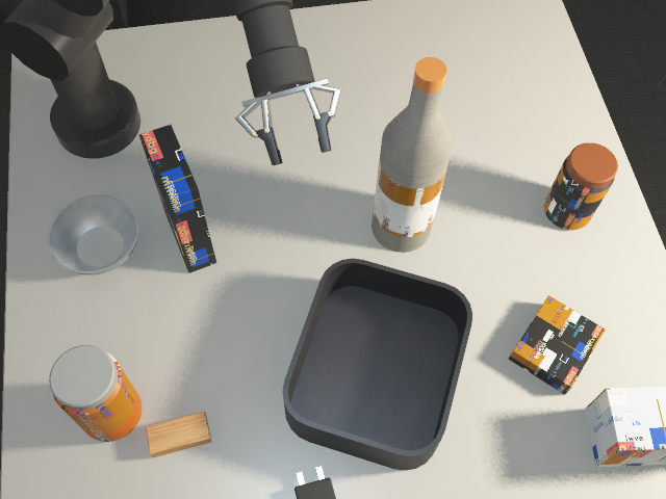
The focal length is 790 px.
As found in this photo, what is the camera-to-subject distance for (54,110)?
3.423 ft

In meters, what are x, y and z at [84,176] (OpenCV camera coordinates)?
(-0.327, -0.097, 1.037)

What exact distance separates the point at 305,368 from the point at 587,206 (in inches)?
15.42

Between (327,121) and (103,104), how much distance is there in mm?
306

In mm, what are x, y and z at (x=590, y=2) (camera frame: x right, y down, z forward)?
(706, -678, 2158)

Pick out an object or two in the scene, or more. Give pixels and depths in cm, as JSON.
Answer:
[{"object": "jar", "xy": [581, 186], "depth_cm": 92.6}, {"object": "box", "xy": [179, 197], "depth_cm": 82.6}, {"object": "bin", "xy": [378, 364], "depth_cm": 91.9}, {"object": "block", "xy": [178, 435], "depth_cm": 86.0}]

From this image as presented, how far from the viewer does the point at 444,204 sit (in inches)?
40.41

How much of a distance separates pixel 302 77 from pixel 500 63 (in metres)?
0.383

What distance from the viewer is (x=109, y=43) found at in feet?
3.758

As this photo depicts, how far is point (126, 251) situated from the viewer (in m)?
0.974

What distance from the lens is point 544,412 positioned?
89.9cm

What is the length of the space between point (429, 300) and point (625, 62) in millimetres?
1408

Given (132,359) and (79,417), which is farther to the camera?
(132,359)

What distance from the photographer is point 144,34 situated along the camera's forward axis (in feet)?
3.787

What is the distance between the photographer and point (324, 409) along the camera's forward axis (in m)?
0.893

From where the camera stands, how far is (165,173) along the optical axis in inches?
32.84

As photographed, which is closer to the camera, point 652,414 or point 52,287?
point 652,414

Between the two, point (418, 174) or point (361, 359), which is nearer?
point (418, 174)
